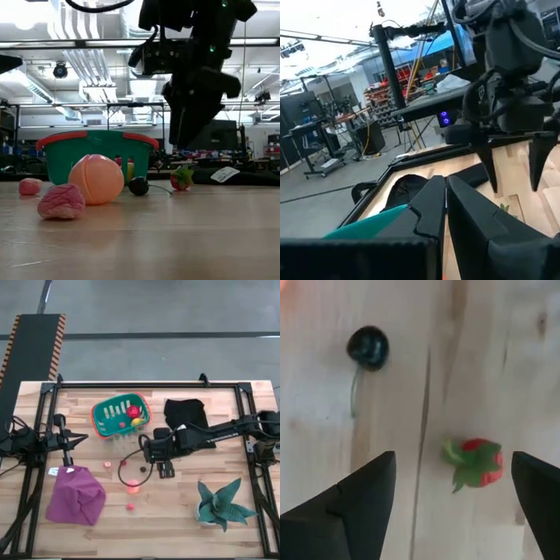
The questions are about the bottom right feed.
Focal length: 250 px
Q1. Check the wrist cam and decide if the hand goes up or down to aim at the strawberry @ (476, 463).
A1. down

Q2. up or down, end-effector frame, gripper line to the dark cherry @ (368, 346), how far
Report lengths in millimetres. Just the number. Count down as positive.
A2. -44

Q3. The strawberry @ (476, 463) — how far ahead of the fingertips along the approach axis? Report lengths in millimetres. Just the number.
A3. 36

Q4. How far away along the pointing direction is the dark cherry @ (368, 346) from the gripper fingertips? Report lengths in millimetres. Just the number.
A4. 51

